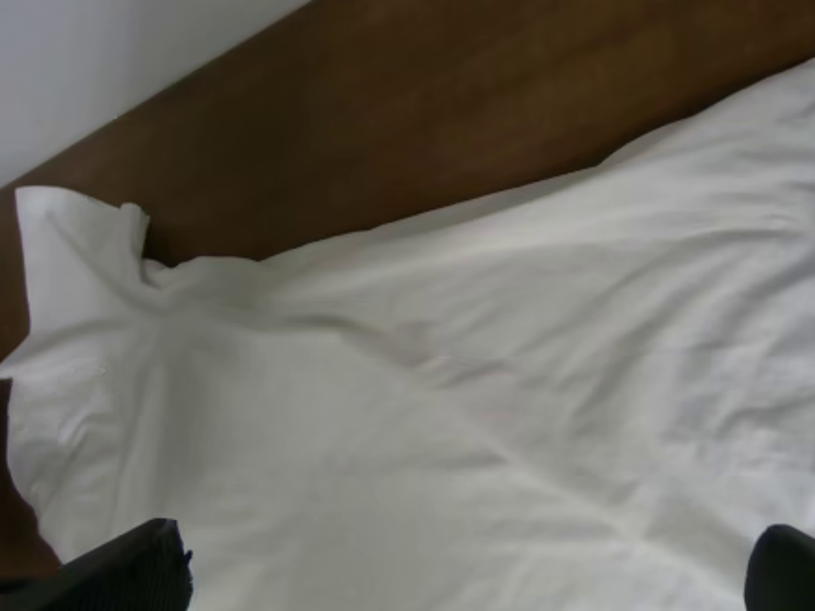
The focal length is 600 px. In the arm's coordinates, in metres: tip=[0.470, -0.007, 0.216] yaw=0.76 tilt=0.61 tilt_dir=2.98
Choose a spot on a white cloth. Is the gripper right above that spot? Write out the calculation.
White cloth: pixel (476, 418)
Spot straight below the gripper: (642, 422)
Offset right in the picture ≈ -0.089 m
Offset up in the picture ≈ -0.002 m
Picture right, in the arm's axes = (cos(yaw), sin(yaw)) = (cos(0.76), sin(0.76)) = (0.725, 0.689)
Picture up, in the arm's axes = (-sin(yaw), cos(yaw)) = (-0.689, 0.725)
Move = offset right * picture right + offset up * picture up = -0.089 * (0.725, 0.689) + (-0.002) * (-0.689, 0.725) = (-0.063, -0.063) m
Target = tip + move = (0.470, -0.007) + (-0.063, -0.063) = (0.407, -0.070) m
Distance to move = sqrt((-0.063)^2 + (-0.063)^2) = 0.089 m
Lined up (within 0.02 m)? 0.089 >= 0.02, so no
